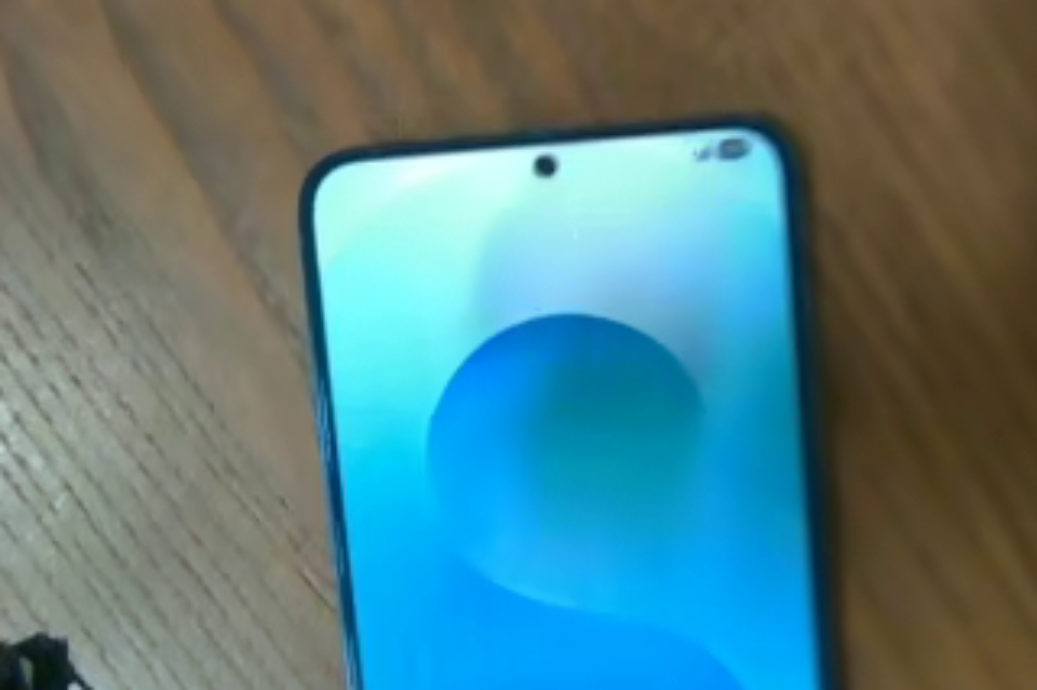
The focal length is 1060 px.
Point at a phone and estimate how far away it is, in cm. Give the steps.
Position in the image: (552, 273)
Edge pixels: (341, 568), (820, 535)
Size in pixels = √((820 − 341)² + (568 − 535)²) = 480 px
Real size ≈ 7.6 cm
Depth = focal length × real size / size in pixels = 1060 × 7.6 / 480 = 16.8 cm
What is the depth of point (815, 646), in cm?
17.0
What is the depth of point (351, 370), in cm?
16.4
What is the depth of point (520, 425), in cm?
16.4
